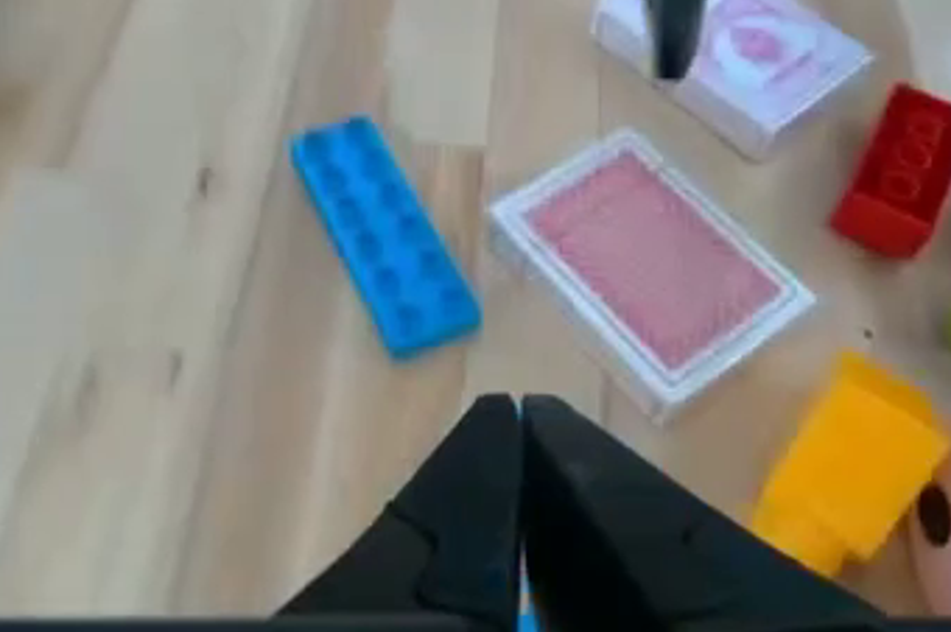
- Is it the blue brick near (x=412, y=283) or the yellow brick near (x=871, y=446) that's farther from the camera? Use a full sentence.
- Of the two, the blue brick near (x=412, y=283) and the yellow brick near (x=871, y=446), the farther is the blue brick.
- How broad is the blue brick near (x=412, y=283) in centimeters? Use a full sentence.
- The physical width of the blue brick near (x=412, y=283) comes out to 3.2 cm.
